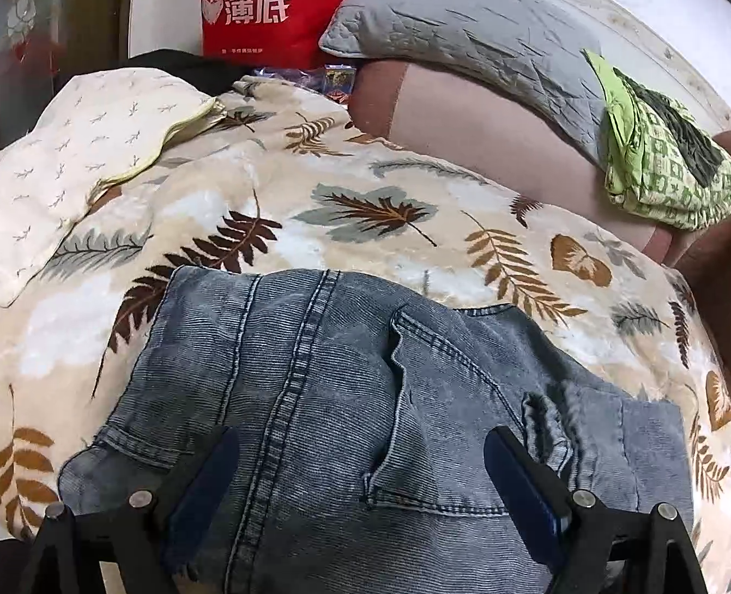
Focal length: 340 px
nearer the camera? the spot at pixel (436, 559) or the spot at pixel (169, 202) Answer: the spot at pixel (436, 559)
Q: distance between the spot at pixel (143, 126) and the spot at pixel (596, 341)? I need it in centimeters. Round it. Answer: 60 cm
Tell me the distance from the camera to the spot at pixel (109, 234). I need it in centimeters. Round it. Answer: 24 cm
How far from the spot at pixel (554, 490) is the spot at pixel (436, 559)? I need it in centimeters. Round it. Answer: 8 cm
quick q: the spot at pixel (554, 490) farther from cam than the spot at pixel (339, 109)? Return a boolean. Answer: false
